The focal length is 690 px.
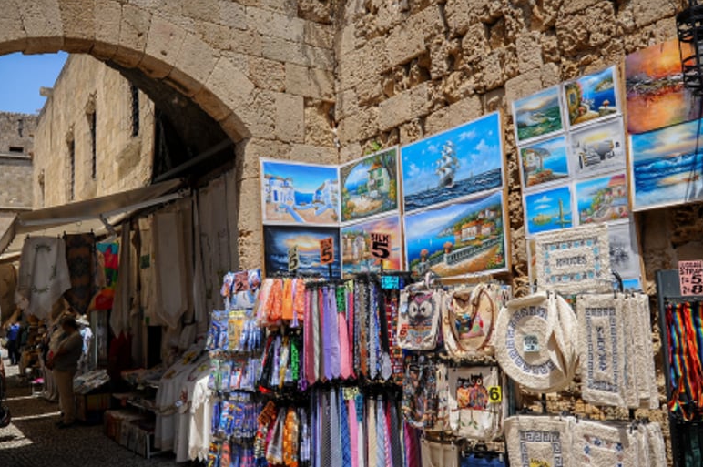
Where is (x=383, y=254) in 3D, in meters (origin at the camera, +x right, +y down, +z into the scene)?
(0.25, 0.16, 5.39)

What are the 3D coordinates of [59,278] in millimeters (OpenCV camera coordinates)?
(-3450, 526, 8272)

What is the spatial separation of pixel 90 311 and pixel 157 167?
310cm

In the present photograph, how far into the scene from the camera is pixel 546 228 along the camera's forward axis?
4.43 meters

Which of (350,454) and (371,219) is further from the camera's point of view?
(371,219)

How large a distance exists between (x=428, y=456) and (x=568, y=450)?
100 cm

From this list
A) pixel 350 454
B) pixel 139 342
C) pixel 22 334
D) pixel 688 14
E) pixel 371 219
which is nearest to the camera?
pixel 688 14

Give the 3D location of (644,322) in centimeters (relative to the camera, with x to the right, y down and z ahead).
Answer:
(134, 41, 314)

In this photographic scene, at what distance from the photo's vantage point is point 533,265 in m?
4.20

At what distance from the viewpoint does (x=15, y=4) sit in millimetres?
5131

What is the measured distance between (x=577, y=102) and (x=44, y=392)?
10.4 m

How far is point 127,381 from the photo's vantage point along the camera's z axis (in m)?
8.32

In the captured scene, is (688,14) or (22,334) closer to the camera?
(688,14)

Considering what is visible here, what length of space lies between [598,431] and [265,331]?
2607 millimetres

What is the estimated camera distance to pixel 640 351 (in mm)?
3118

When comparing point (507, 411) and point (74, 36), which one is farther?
point (74, 36)

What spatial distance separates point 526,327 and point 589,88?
1.68 meters

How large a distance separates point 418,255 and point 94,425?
5382 mm

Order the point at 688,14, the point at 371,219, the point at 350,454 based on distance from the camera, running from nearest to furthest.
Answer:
1. the point at 688,14
2. the point at 350,454
3. the point at 371,219

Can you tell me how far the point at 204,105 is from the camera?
240 inches

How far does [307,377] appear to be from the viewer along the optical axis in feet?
15.4

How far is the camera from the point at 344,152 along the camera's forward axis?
655 cm

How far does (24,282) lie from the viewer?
812 cm
